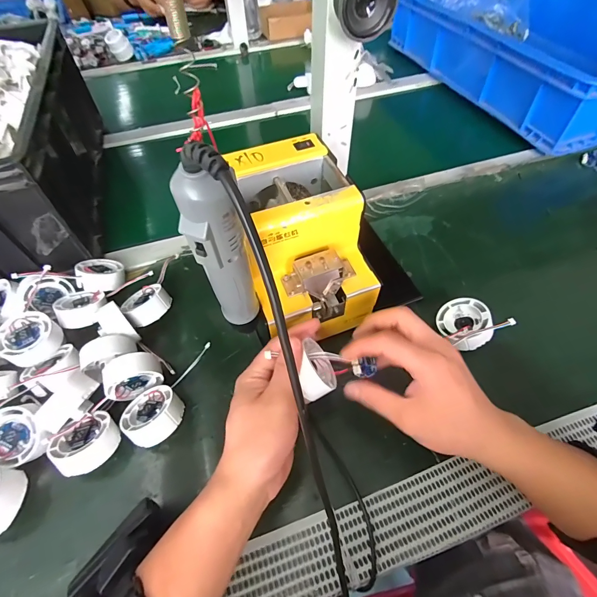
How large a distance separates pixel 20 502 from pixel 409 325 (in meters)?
0.368

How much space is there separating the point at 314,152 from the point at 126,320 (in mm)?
275

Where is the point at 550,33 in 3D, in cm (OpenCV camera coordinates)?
(68.8, -72.2, 92.2)

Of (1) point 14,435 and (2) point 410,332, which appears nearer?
(2) point 410,332

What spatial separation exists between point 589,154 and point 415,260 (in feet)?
1.321

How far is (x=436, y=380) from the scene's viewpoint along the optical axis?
25.7cm

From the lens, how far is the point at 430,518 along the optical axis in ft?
0.963

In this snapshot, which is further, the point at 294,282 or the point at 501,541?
the point at 501,541

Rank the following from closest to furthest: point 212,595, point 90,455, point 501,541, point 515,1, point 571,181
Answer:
1. point 212,595
2. point 90,455
3. point 501,541
4. point 571,181
5. point 515,1

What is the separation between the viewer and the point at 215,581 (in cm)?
23.0

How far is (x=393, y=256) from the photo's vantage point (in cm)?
46.4

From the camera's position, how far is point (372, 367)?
0.992 feet

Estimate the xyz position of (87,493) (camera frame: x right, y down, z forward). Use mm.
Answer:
(-200, 184, 320)

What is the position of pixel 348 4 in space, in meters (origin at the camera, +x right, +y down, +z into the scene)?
(0.043, -0.254, 0.293)

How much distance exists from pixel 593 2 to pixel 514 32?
0.205 m

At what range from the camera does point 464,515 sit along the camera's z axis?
0.291 metres

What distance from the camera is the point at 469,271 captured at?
453 millimetres

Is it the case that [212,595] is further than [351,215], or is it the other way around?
[351,215]

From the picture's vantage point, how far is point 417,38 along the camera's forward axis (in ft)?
2.595

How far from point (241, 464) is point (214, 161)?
0.658 feet

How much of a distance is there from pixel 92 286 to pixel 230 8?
0.822 m

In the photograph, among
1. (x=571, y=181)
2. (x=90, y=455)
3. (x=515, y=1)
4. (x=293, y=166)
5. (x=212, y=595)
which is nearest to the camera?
(x=212, y=595)

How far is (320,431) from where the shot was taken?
334mm
